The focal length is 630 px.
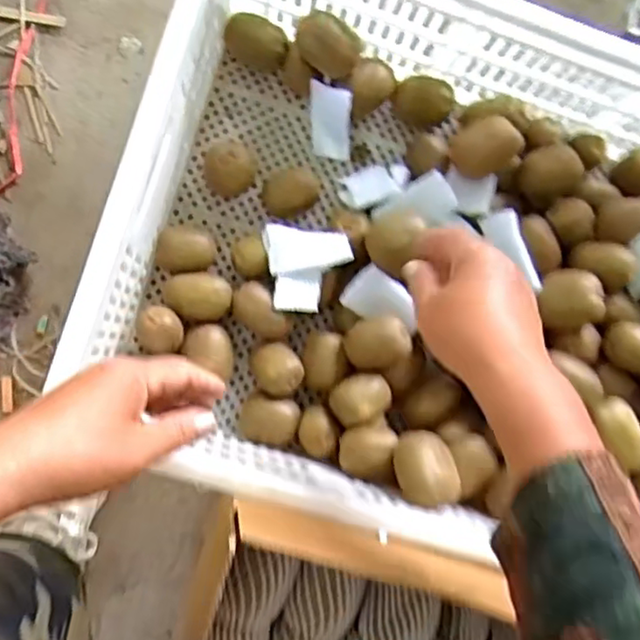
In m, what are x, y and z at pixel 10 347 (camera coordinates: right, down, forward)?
(-0.295, 0.026, 0.598)

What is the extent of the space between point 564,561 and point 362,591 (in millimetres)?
209

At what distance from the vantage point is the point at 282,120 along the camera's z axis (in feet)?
2.109

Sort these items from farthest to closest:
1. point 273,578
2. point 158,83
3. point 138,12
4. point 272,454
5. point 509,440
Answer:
point 138,12 → point 272,454 → point 158,83 → point 273,578 → point 509,440

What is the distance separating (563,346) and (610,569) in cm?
34.9

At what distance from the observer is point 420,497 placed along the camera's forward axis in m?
0.520

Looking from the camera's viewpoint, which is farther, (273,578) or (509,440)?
(273,578)

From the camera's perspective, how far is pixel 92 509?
0.578m

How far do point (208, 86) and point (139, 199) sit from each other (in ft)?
0.612

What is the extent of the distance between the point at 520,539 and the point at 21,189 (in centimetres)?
54.7

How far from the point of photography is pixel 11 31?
0.615m

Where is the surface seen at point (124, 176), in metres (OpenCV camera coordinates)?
(-0.147, -0.108, 0.472)

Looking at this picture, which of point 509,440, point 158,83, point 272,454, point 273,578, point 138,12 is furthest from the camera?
point 138,12

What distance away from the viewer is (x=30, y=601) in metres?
0.405

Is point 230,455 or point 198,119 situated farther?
point 198,119

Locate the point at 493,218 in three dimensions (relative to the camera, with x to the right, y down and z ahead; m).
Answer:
(0.165, -0.097, 0.596)

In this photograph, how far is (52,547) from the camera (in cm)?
51.5

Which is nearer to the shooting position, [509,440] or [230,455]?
[509,440]

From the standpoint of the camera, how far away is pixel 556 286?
581mm

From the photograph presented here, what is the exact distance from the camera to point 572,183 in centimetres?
61.3

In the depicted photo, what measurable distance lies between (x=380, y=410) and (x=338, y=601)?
183 mm

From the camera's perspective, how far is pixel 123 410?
1.137ft

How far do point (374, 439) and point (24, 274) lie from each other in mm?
372
